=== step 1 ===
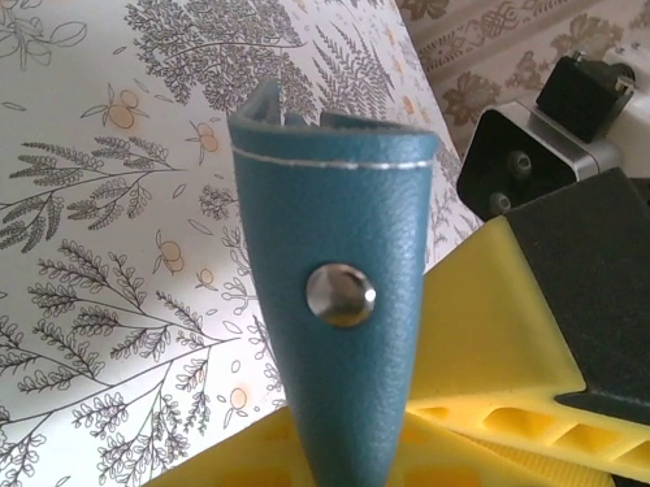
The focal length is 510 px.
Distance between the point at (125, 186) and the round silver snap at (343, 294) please 17.7 cm
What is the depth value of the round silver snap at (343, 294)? 5.1 cm
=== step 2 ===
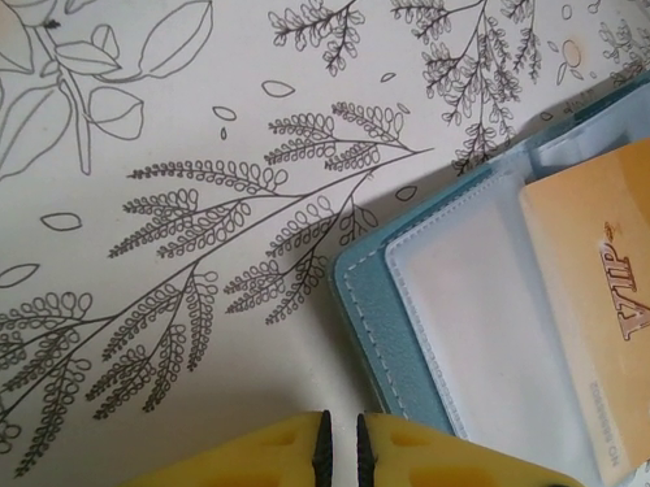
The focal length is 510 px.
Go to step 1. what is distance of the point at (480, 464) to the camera 6.8 cm
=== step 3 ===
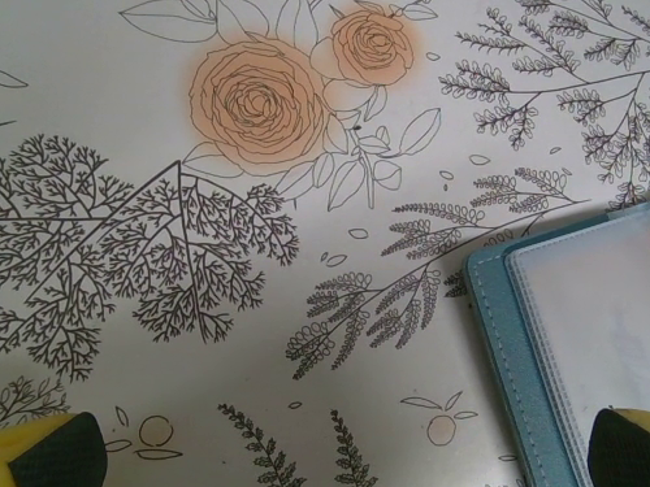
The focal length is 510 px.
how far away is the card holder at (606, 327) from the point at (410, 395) 6.1 cm
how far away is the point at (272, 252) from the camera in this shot 13.6 cm
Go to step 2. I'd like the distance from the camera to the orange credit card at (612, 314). 13.5 cm
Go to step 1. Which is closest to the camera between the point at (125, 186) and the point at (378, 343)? the point at (378, 343)
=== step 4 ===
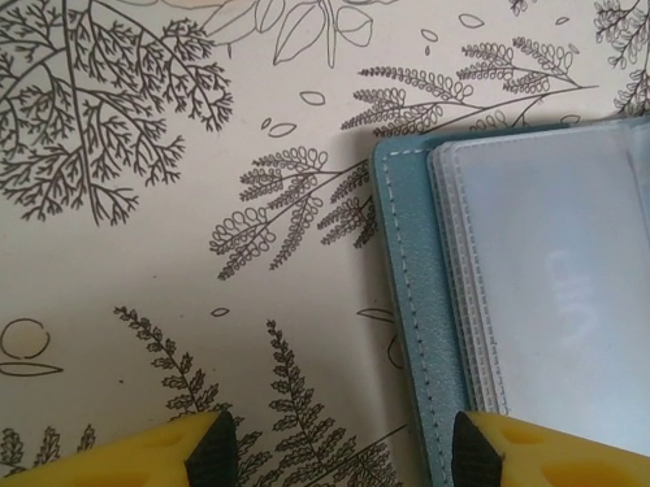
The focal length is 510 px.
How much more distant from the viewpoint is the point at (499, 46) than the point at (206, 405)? 3.0 cm
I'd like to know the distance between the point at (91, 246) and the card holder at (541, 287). 9.2 cm
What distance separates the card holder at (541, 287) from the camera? 10.9 cm
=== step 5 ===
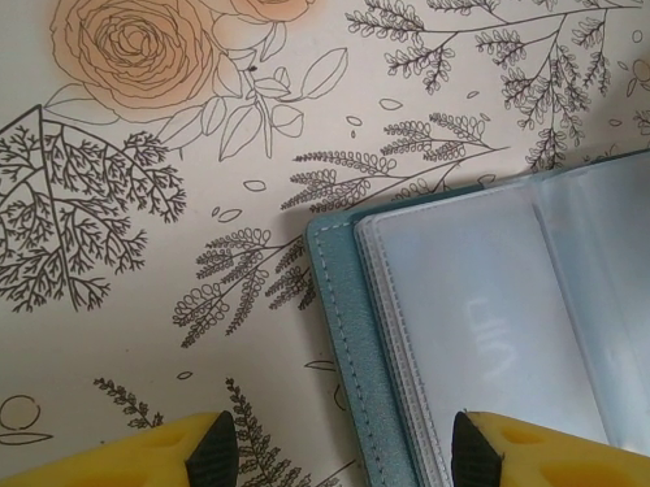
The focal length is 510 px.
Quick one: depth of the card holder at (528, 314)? 13.5 cm
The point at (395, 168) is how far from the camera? 14.4 cm
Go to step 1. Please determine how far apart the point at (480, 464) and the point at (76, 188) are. 17.2 cm
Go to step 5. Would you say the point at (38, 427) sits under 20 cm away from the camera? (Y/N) Y
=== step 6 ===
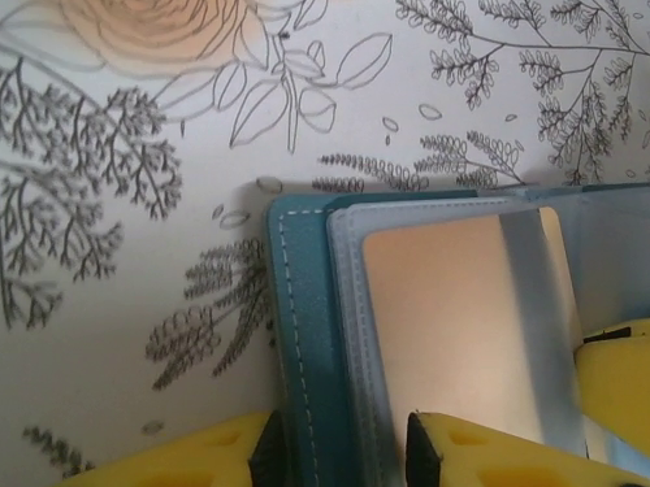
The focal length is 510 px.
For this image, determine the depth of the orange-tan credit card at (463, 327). 10.6 cm
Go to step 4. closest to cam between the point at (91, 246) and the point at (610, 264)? the point at (91, 246)
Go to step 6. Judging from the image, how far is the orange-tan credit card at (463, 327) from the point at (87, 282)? 7.2 cm
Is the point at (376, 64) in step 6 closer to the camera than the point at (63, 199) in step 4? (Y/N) N
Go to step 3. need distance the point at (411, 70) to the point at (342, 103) 2.7 cm
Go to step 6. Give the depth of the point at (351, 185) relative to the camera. 11.1 cm
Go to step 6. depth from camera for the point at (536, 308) 11.6 cm
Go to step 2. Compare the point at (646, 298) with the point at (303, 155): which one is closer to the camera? the point at (303, 155)
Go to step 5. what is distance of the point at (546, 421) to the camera 13.1 cm
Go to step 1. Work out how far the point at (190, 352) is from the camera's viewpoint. 20.7 cm
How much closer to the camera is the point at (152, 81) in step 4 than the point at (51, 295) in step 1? 7.0 cm
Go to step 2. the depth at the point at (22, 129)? 7.9 cm
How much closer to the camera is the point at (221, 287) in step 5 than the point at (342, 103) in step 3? 2.8 cm
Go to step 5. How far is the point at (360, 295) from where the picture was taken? 12.4 cm
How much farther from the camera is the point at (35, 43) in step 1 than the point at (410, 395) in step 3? 5.7 cm
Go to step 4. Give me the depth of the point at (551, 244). 11.1 cm
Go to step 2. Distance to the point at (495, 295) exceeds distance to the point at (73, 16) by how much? 3.1 cm
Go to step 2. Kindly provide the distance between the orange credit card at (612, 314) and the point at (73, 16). 14.2 cm
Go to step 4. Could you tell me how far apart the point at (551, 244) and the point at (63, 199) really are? 10.0 cm
